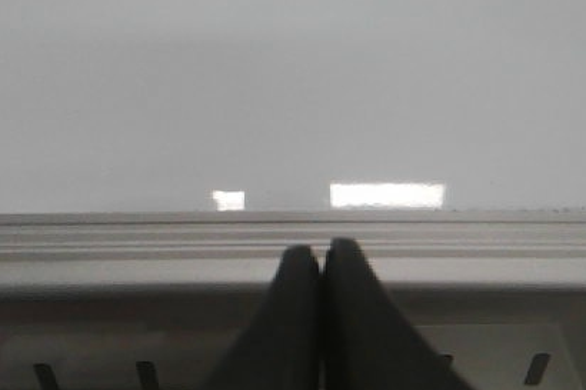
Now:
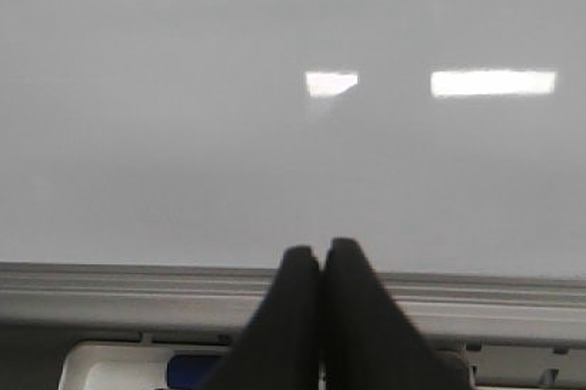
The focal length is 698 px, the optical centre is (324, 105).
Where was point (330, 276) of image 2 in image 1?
on the gripper
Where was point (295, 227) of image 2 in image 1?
[116, 162]
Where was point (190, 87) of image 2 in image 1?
out of view
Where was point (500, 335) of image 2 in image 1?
hidden
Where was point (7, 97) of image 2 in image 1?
out of view
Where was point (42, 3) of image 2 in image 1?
out of view
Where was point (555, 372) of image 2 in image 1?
out of view
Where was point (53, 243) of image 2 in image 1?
out of view
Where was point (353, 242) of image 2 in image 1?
on the gripper
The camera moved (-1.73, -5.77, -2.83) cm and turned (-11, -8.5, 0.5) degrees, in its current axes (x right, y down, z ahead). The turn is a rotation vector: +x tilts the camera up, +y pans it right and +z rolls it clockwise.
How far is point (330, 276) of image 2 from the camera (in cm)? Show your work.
Same point in image 1: it moves with the camera, so can't triangulate
Estimated depth ≈ 10.0 cm
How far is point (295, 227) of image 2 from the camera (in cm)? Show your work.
Same point in image 1: (116, 162)
Lens distortion: small
Without the rotation = (116, 162) rotated by (11, 8.5, -0.5) degrees = (225, 29)
Parallax in y = 29 - 227 = -198 px
Pixels from centre = 29 - 105 = -76 px
Depth = (focal length · move down - pixels from centre · move ahead) / parallax = (698 · (-5.77) - (-76) · (-2.83)) / (-198) = (-4027.46 - 215.08) / (-198) = -4242.54 / (-198) = 21.4 cm
